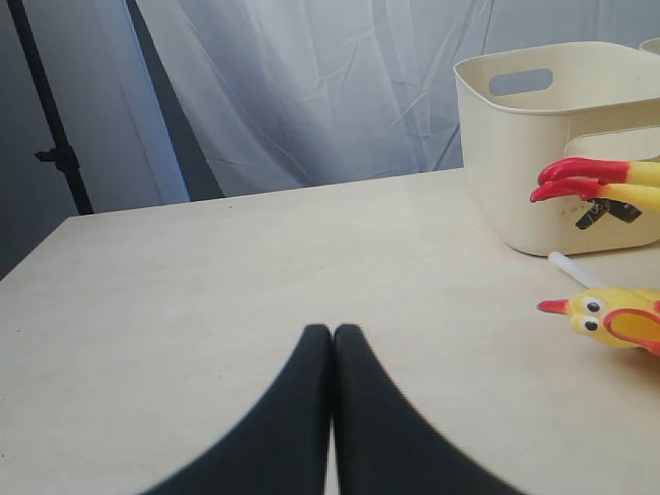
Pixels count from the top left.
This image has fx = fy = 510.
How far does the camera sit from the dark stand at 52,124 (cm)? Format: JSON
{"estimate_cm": 77}
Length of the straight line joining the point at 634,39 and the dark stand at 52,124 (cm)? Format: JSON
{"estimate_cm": 87}
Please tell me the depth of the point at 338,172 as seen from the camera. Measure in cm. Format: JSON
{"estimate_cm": 89}
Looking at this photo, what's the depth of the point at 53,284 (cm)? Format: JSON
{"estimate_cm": 57}
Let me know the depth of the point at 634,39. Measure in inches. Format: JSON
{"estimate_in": 29}
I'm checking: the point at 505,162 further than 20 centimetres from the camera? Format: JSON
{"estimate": true}
